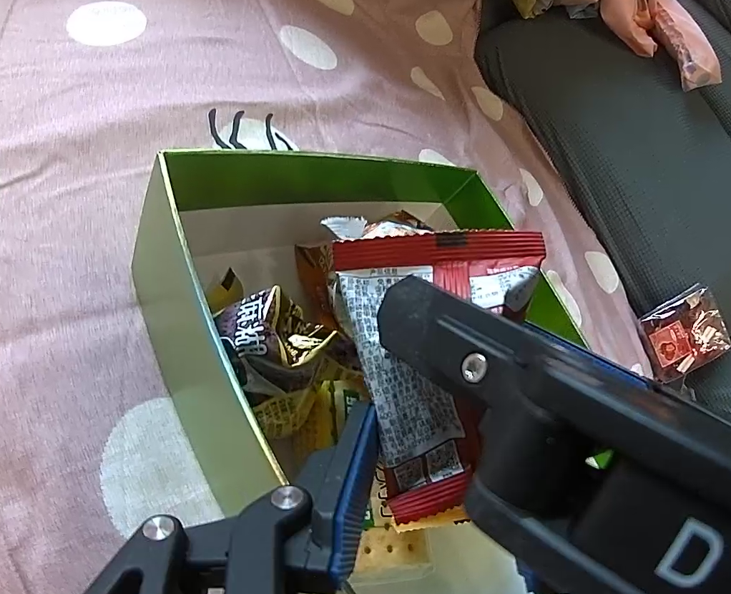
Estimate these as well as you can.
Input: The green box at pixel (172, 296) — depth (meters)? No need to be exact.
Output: Roughly 0.14 meters from the viewpoint.
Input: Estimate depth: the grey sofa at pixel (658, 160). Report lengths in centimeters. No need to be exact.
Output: Its depth is about 56 centimeters.
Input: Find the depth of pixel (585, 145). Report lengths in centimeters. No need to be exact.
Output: About 59 centimeters from the camera.
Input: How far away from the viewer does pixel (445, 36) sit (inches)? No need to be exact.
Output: 24 inches, roughly.
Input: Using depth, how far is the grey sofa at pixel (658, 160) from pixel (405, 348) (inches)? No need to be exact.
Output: Estimated: 27 inches.
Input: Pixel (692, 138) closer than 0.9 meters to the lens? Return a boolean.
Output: True
